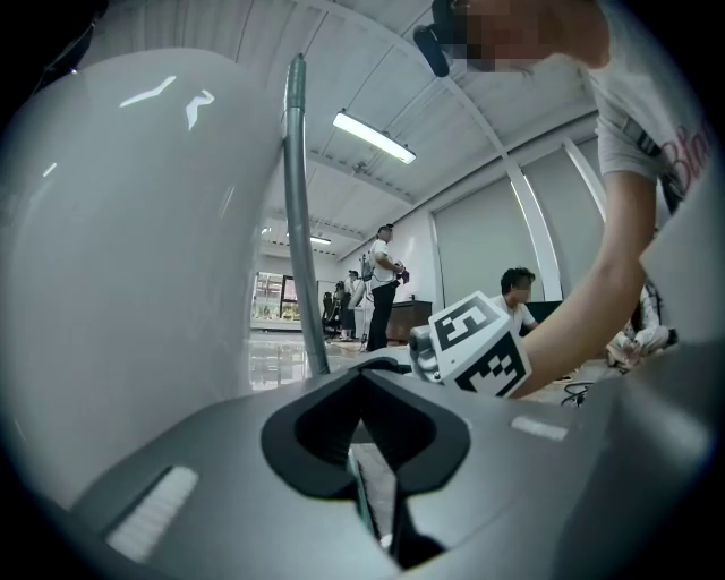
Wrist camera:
Operator: Could you tell me how far apart the point at (293, 376) and the point at (465, 271) really are, in feet?
Robot: About 9.0 feet apart.
Operator: What depth would a depth sensor at the camera report for the point at (293, 376), in feet?
Robot: 3.7 feet from the camera.
Operator: Please verify whether the lens is less than 6.5 feet from the point at (465, 271). Return a boolean.
Robot: False
